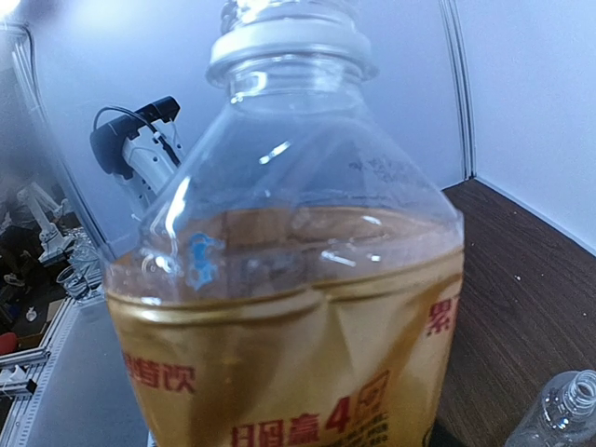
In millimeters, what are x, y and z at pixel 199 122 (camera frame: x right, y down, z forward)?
(-221, -213, 634)

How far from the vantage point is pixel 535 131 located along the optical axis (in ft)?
1.720

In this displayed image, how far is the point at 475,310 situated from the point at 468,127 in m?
0.535

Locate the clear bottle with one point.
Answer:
(559, 410)

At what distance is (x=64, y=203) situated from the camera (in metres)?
1.043

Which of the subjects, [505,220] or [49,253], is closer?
[505,220]

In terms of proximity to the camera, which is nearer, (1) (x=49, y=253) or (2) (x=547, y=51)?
(2) (x=547, y=51)

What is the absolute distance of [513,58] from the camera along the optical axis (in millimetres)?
503

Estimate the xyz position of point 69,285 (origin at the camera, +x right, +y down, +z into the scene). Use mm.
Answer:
(-678, 186, 734)

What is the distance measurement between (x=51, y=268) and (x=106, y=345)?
0.844 meters

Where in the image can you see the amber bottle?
(298, 307)

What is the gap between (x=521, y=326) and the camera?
1.230 ft

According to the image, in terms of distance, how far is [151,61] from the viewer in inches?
21.81

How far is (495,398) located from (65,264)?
4.877 feet

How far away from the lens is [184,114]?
2.032 ft

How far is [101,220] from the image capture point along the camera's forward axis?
2.203ft

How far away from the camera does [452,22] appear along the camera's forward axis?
2.040 feet

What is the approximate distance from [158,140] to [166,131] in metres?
0.015

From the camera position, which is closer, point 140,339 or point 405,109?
point 140,339
